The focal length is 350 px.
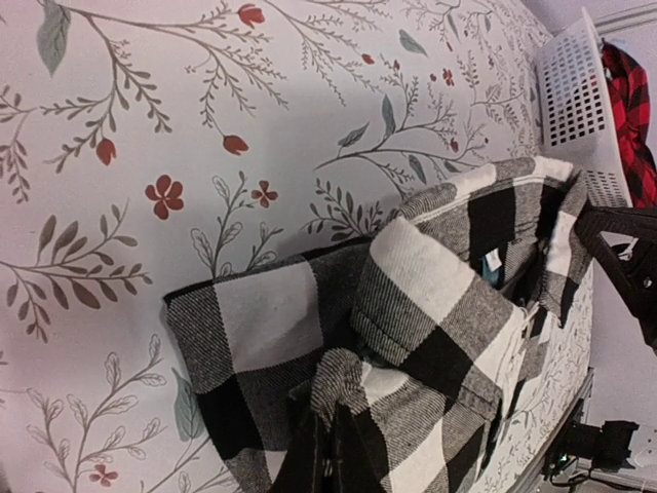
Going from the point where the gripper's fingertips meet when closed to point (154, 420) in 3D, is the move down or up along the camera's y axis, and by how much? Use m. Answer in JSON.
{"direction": "down", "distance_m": 0.024}

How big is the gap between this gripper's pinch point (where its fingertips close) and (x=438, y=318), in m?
0.05

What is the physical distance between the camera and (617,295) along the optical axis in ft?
1.73

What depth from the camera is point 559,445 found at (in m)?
0.43

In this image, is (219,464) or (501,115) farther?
(501,115)

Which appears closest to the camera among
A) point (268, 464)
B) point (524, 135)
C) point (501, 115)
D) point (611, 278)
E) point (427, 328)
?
point (427, 328)

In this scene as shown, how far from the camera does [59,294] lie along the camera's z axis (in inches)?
4.12

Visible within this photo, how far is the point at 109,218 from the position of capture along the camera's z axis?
118mm

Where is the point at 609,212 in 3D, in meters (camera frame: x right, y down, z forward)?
(0.171, -0.018, 0.163)

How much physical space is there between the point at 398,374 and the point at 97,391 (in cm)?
11.6

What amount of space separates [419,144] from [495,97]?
0.512ft

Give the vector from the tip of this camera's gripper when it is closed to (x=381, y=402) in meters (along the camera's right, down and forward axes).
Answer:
(0.018, 0.001, 0.013)

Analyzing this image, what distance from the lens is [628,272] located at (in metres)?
0.17

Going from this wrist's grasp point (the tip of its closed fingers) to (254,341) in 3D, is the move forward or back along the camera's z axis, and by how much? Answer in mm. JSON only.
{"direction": "forward", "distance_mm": 39}

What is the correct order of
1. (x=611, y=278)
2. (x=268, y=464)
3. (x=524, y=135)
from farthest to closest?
1. (x=524, y=135)
2. (x=611, y=278)
3. (x=268, y=464)

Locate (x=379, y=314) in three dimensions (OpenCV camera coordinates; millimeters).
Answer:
(17, 23, 106)

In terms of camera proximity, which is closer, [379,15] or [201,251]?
[201,251]

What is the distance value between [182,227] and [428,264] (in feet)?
0.32

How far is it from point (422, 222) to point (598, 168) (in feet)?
1.14

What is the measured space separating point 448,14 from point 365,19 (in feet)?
0.41

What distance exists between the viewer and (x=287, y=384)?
5.31 inches

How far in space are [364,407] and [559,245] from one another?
146 mm

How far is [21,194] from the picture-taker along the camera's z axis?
96mm

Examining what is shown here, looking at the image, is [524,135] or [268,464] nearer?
[268,464]

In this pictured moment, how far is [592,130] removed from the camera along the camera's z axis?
297 mm

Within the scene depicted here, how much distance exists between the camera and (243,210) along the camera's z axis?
5.97 inches

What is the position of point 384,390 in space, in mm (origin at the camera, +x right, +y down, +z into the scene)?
(20, 49, 108)
